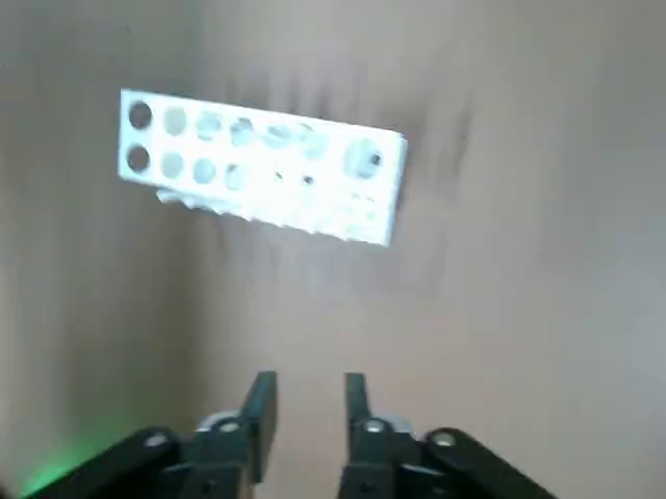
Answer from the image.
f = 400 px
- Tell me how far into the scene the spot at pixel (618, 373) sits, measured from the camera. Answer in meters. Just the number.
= 0.363
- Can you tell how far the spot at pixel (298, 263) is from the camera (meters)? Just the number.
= 0.408
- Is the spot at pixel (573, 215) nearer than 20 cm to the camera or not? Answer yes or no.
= no
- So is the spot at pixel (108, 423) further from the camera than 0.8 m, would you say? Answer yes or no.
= no
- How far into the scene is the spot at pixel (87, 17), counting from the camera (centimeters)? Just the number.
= 40.6
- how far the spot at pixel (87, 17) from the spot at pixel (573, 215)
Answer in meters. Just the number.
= 0.505
